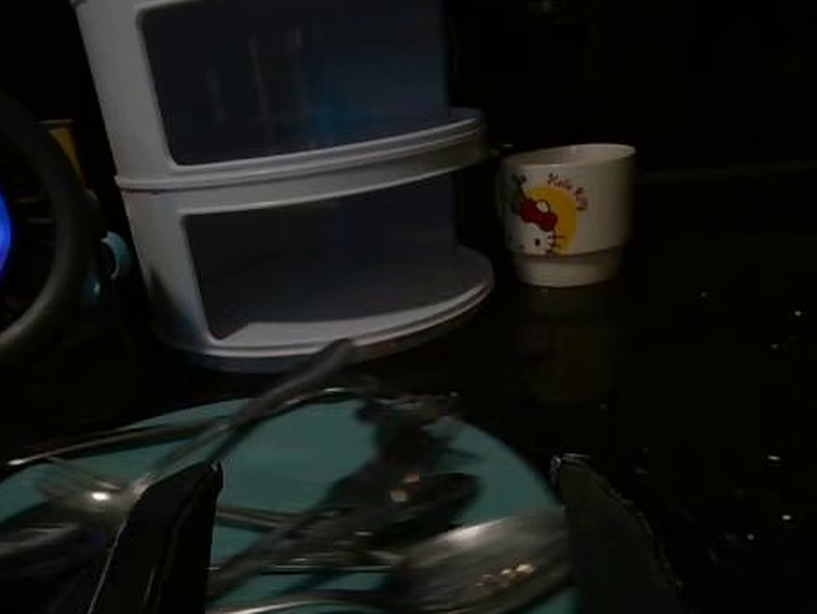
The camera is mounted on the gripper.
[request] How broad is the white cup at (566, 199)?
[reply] About 8.2 centimetres across.
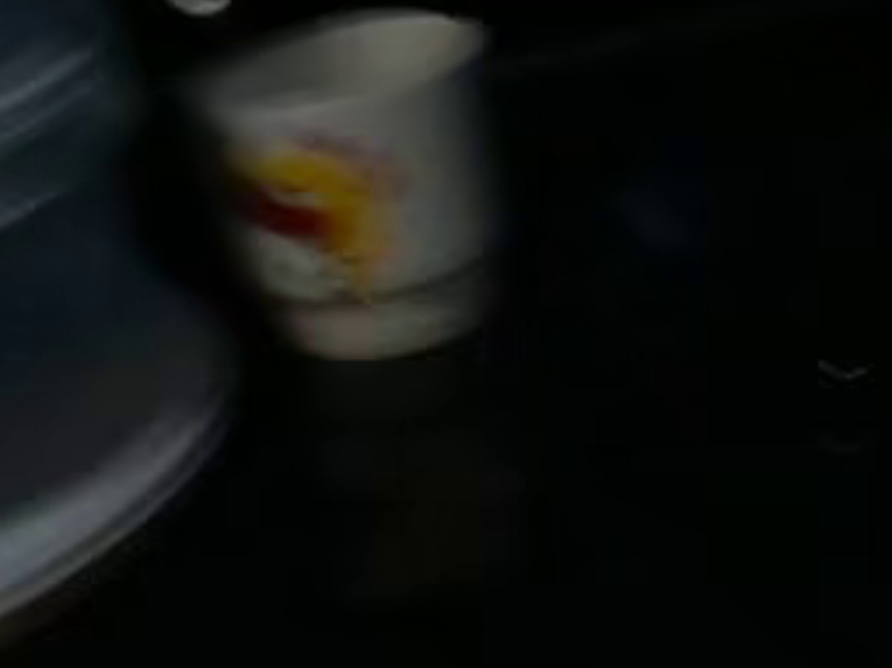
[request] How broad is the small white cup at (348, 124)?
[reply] About 7.4 centimetres across.
